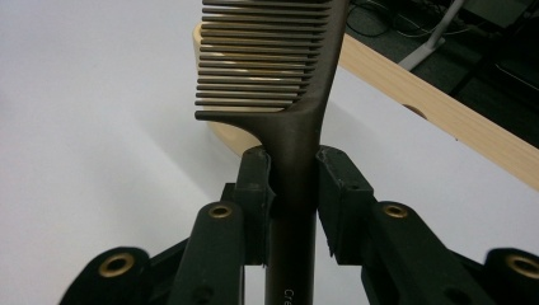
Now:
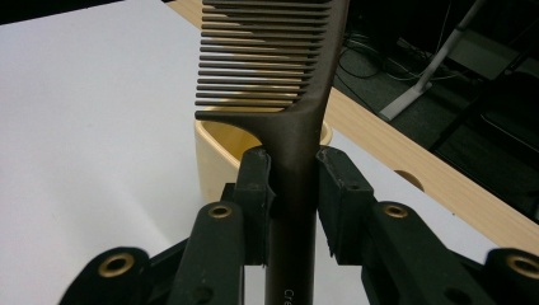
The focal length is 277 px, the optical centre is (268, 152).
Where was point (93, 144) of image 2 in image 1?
[102, 83]
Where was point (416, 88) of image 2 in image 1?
[428, 44]
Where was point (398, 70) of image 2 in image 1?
[409, 27]
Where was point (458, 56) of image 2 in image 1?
[473, 6]
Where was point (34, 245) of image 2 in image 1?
[57, 170]
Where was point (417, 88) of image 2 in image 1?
[429, 44]
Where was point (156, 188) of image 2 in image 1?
[166, 121]
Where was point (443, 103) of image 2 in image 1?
[456, 60]
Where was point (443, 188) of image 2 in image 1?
[448, 121]
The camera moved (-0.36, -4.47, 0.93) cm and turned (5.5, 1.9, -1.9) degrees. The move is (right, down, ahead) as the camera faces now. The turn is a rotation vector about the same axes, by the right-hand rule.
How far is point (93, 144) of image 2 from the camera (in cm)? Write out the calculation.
In image 1: (102, 83)
Lens distortion: small
Corrected for the turn = (102, 83) rotated by (-5.5, -1.9, 1.9) degrees = (95, 104)
Disparity in y = 104 - 144 = -40 px
Pixels from centre = 104 - 152 = -48 px
Depth = (focal length * move down - pixels from centre * move ahead) / disparity = (277 * (-4.47) - (-48) * 0.93) / (-40) = (-1238.19 - (-44.64)) / (-40) = -1193.55 / (-40) = 29.8 cm
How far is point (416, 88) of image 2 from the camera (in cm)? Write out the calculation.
In image 1: (428, 44)
Lens distortion: small
Corrected for the turn = (428, 44) rotated by (-5.5, -1.9, 1.9) degrees = (414, 80)
Disparity in y = 80 - 88 = -8 px, too small to triangulate
Depth: about 151.1 cm
